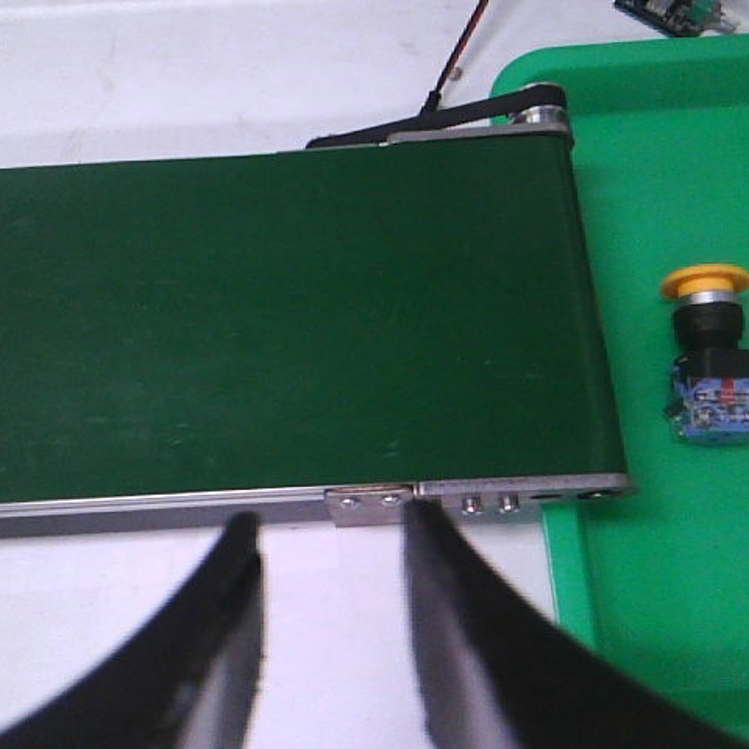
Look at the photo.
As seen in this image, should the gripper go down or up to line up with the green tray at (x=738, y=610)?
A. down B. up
A
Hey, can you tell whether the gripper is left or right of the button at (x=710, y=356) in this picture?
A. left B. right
A
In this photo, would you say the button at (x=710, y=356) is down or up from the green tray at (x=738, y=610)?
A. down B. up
B
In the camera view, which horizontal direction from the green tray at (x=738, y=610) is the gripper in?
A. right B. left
B
